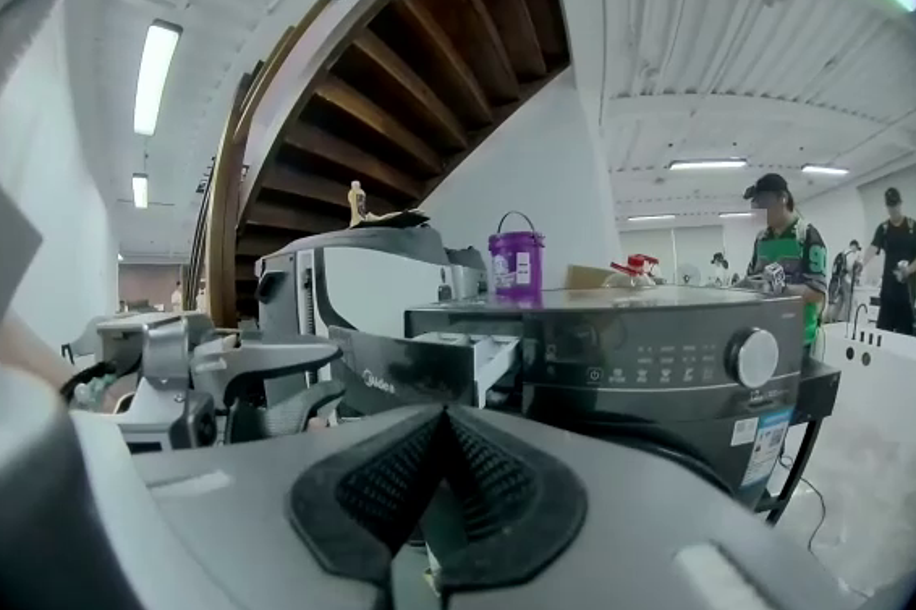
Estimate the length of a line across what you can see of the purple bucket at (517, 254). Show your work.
Actual size ≈ 13.9 cm
Opposite edges: (491, 255), (541, 255)
Size in the image = 541 − 491 = 50 px
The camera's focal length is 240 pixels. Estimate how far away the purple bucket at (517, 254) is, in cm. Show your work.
Depth = focal length × actual size / size in the image = 240 × 13.9 / 50 = 66.7 cm
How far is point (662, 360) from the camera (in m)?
0.209
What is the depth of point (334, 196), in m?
1.480
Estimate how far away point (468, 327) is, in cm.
34.3
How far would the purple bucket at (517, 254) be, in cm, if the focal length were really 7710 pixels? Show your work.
Depth = focal length × actual size / size in the image = 7710 × 13.9 / 50 = 2143.4 cm
